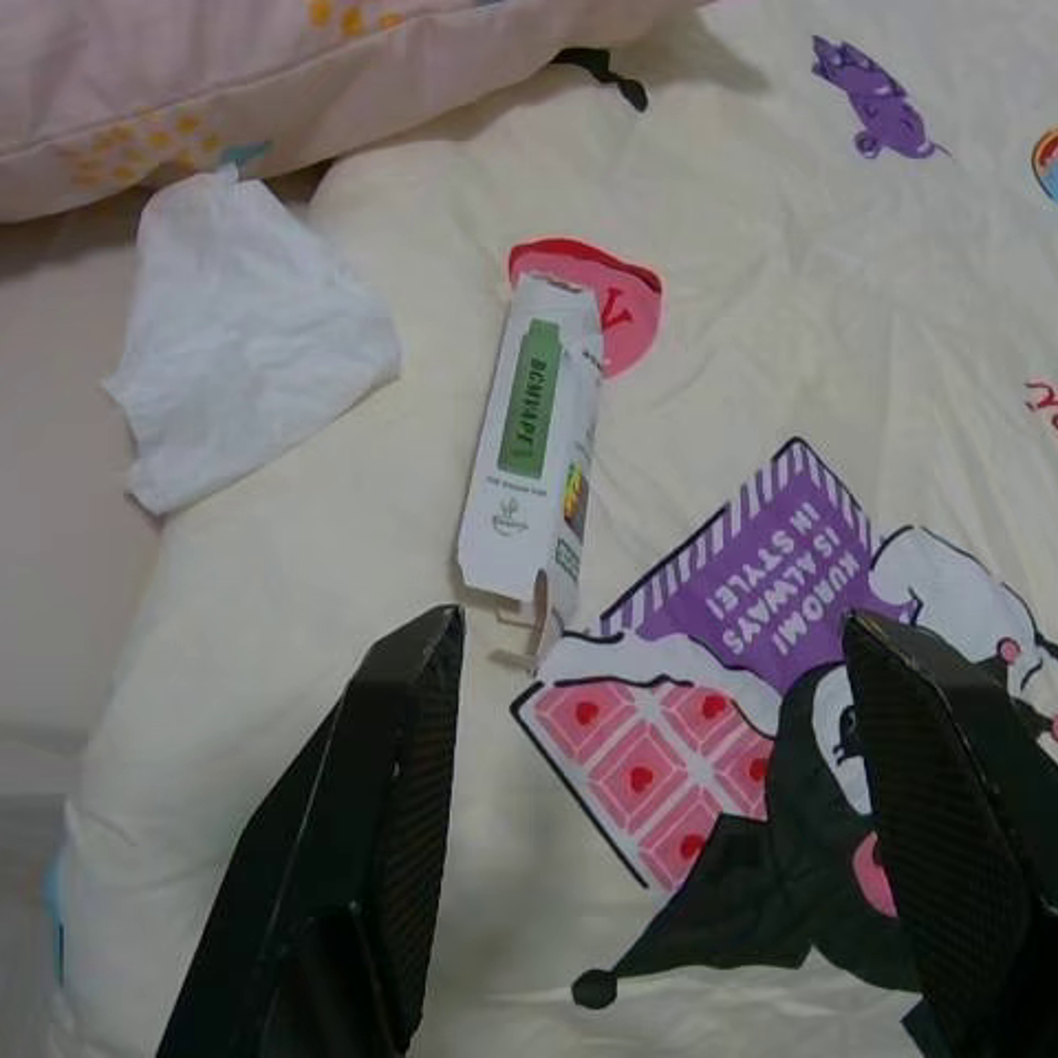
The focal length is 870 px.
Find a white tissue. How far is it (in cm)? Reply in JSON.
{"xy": [256, 340], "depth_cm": 29.3}
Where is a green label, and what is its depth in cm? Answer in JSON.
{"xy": [541, 353], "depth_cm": 33.2}
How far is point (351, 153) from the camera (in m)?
0.37
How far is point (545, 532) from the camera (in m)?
0.30
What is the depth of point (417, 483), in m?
0.31
